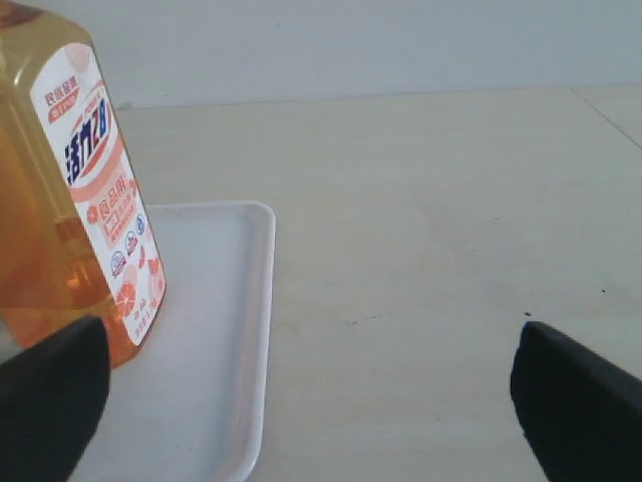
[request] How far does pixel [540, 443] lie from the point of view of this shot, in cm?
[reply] 10.8
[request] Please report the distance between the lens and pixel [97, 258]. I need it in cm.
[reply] 27.0
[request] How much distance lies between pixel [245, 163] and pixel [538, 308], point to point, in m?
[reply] 0.318
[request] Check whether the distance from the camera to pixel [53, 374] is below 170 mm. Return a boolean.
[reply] True
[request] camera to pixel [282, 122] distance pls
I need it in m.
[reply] 0.606
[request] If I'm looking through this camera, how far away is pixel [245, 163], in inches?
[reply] 20.6
